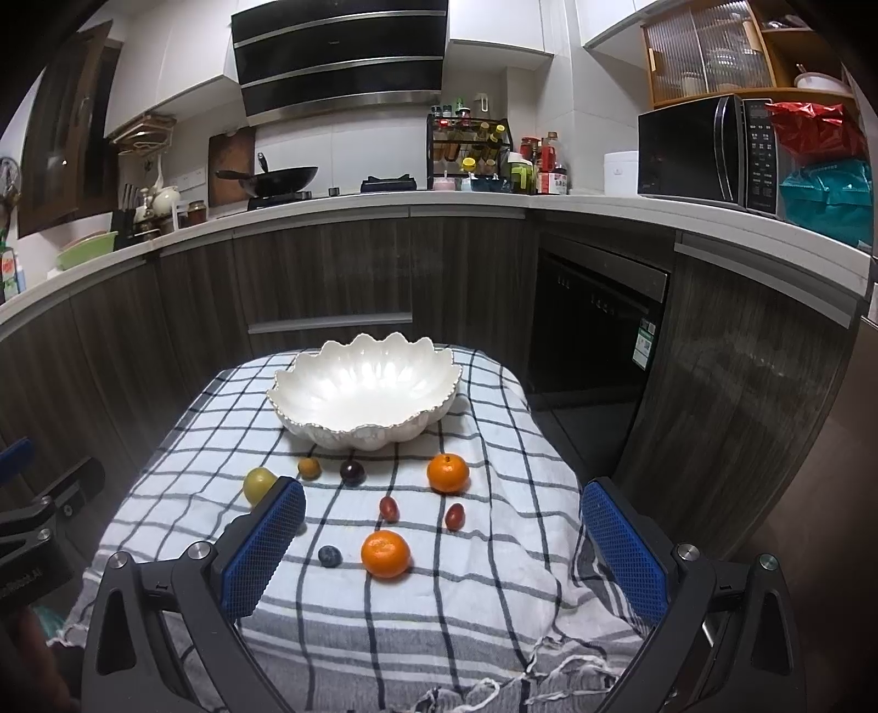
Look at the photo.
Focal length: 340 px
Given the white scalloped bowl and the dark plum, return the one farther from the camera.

white scalloped bowl

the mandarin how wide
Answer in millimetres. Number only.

46

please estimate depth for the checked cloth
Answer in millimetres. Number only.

223

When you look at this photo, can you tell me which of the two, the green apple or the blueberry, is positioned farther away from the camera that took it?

green apple

